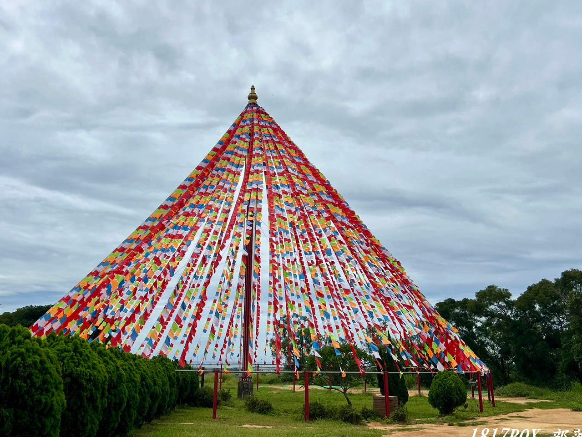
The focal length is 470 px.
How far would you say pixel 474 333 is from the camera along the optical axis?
33.4m

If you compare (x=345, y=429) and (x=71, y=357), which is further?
(x=345, y=429)

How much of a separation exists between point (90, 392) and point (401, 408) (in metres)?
8.88

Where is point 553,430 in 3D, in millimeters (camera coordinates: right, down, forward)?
(5927, 4792, 10938)

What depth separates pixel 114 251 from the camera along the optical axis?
35.9 feet

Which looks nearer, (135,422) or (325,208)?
(135,422)

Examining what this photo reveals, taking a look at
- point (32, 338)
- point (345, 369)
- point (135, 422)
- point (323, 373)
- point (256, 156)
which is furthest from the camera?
point (345, 369)

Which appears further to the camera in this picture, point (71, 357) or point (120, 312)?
point (120, 312)

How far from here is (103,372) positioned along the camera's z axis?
7.05 m

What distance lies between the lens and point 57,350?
673 centimetres

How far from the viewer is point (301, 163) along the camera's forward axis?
43.0 feet

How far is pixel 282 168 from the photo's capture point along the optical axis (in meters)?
13.0

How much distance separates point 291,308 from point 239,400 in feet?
16.7

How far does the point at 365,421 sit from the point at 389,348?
2.49 m

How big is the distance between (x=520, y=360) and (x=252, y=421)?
24.2 meters

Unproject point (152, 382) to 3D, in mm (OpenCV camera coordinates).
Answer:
(-2905, 3426, 9778)

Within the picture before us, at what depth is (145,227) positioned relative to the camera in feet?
37.6

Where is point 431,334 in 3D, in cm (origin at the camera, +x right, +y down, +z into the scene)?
(331, 274, 1123)

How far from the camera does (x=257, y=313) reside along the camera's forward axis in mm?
16278

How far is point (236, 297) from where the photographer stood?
50.7ft

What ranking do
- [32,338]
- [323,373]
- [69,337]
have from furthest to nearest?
[323,373] → [69,337] → [32,338]

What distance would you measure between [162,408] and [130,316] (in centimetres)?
257

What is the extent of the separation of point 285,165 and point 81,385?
7.95 m
